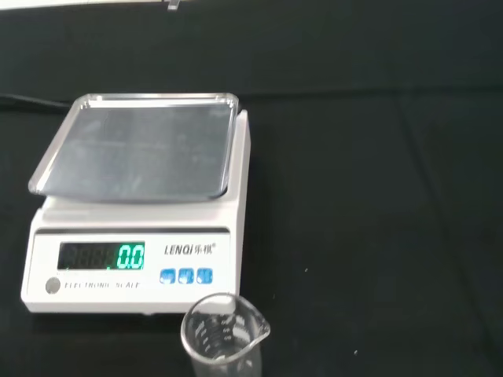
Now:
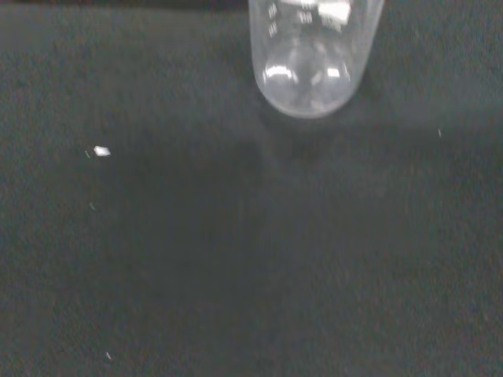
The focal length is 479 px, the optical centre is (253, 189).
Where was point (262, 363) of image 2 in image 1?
out of view
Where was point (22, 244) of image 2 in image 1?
out of view
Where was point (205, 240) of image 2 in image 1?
out of view
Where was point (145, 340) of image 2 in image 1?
out of view
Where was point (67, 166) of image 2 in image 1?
out of view
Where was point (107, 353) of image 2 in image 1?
out of view
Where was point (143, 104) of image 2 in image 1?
out of view
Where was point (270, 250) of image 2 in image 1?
out of view
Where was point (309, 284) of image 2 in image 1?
out of view
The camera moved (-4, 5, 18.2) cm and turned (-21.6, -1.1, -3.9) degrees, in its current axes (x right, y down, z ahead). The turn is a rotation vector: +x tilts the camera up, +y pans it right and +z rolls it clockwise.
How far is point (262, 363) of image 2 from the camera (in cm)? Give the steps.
Match in image 1: out of view, so can't triangulate
Depth by eye ≈ 17.6 cm
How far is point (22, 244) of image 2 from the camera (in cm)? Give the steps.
Match in image 1: out of view, so can't triangulate
Depth by eye ≈ 19.7 cm
